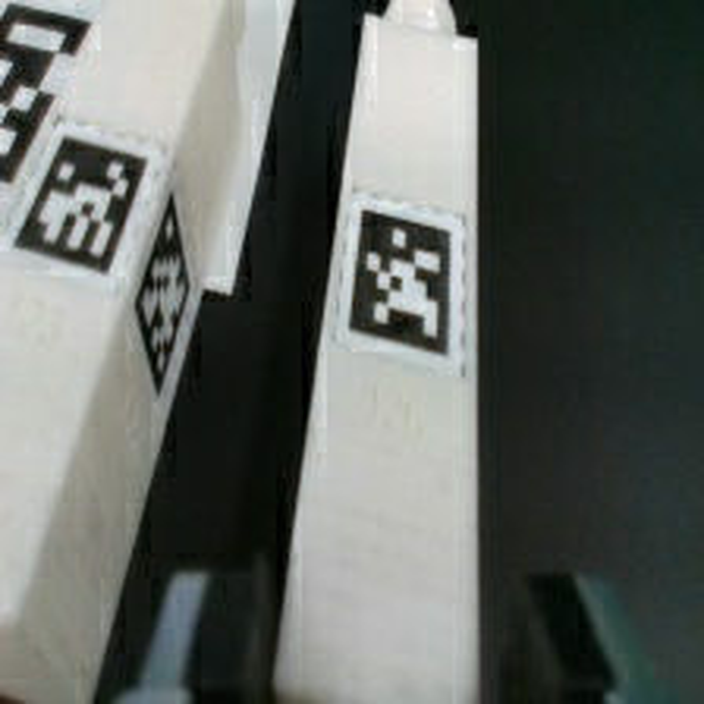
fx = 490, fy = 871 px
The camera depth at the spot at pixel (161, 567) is 0.109m.
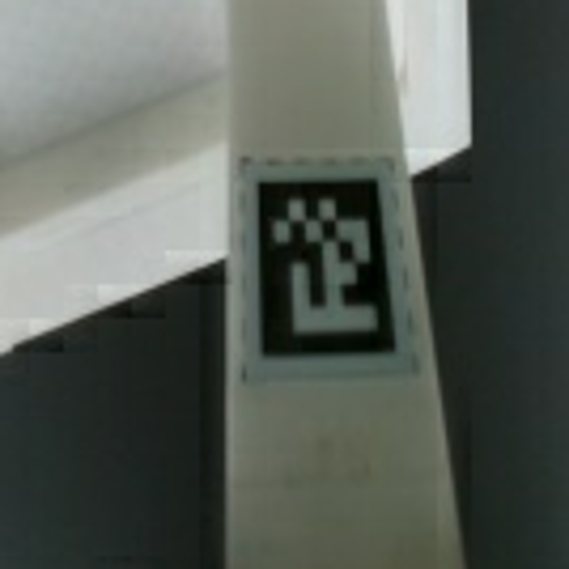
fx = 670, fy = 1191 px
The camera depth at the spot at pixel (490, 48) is 0.258m.
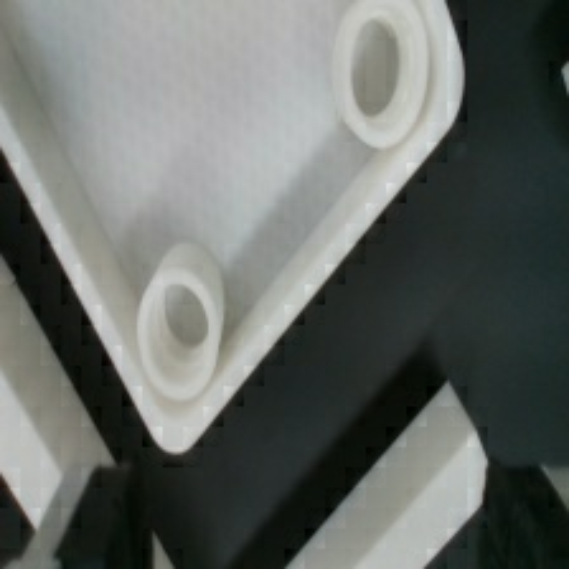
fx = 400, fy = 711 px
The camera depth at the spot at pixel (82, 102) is 0.175m.
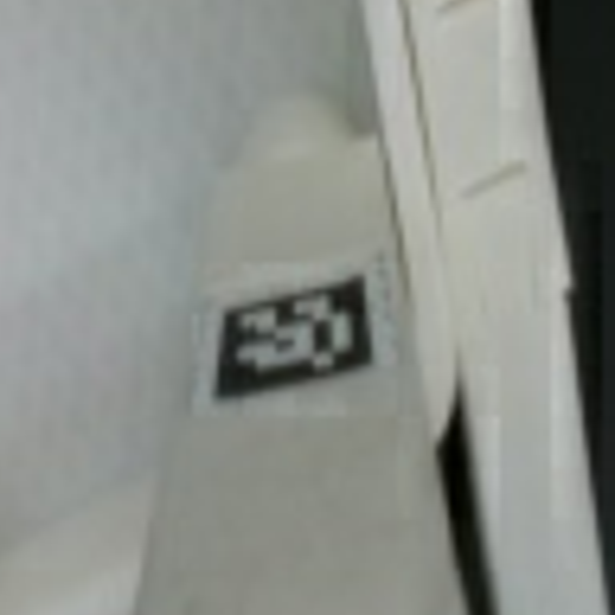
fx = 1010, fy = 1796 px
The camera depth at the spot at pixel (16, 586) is 0.214m.
